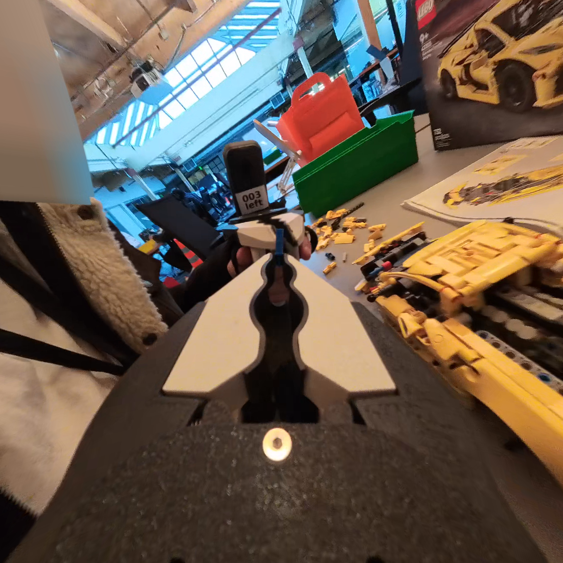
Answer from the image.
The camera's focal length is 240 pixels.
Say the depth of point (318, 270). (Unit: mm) roughly 400 mm
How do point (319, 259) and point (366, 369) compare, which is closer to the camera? point (366, 369)
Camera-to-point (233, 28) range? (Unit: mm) roughly 4910 mm
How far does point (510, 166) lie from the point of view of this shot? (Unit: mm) roughly 330 mm
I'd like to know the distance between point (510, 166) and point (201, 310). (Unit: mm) roughly 458 mm
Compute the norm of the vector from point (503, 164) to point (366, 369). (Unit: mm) roughly 444 mm
